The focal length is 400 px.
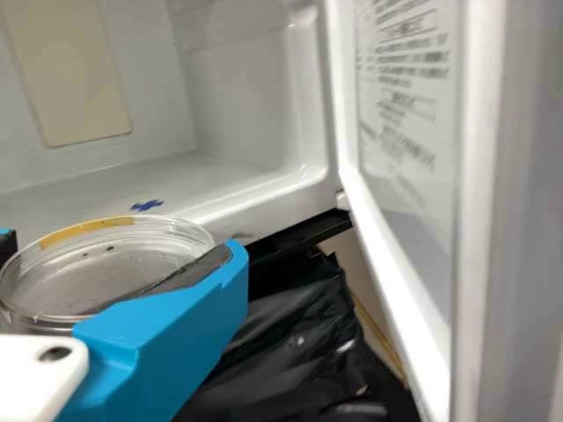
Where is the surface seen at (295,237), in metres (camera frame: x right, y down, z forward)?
(0.012, 0.023, 0.336)

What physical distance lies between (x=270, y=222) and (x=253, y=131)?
0.130 metres

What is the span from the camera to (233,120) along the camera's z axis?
437mm

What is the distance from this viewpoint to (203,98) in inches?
18.61

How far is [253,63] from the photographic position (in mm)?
392

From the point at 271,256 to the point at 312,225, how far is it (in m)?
0.052

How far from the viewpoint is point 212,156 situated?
19.06 inches

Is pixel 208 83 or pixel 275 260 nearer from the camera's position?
pixel 275 260

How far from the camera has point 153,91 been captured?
0.487 meters

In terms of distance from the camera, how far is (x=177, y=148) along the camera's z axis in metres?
0.515

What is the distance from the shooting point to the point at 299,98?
35.7 cm

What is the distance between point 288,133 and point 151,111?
210 millimetres

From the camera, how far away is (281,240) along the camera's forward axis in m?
0.332

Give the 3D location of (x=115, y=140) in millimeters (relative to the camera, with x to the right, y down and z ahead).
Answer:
(-201, -85, 483)

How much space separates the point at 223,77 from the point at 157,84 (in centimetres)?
10.3
